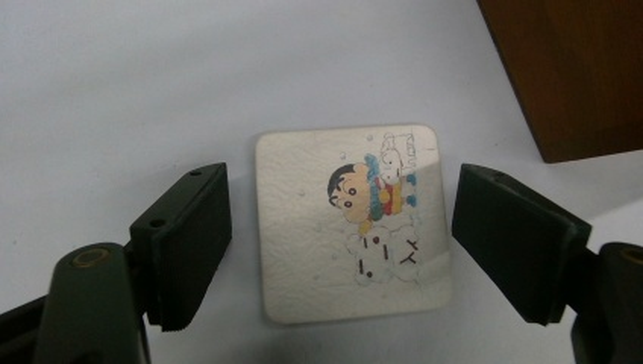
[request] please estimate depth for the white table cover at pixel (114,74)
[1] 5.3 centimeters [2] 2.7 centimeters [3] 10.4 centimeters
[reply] [3]
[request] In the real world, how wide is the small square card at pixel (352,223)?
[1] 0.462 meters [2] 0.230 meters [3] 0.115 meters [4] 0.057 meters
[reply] [4]
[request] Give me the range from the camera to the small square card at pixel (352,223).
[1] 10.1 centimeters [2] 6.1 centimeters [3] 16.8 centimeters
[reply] [1]
